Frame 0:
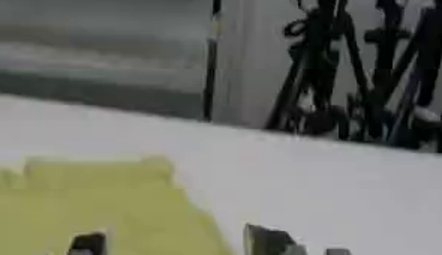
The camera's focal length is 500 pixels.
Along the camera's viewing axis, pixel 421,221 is 0.482 meters out.
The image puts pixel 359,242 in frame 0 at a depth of 0.438 meters.
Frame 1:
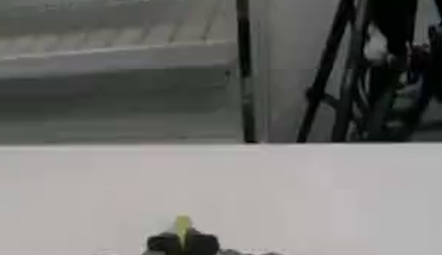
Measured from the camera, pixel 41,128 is 1.315 meters away.
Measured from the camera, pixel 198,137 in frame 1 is 1.294 meters away.
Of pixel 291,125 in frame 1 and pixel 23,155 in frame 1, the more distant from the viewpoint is pixel 291,125 in frame 1.
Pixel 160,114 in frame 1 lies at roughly 1.275 meters from the camera.
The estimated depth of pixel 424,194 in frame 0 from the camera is 0.536 meters.
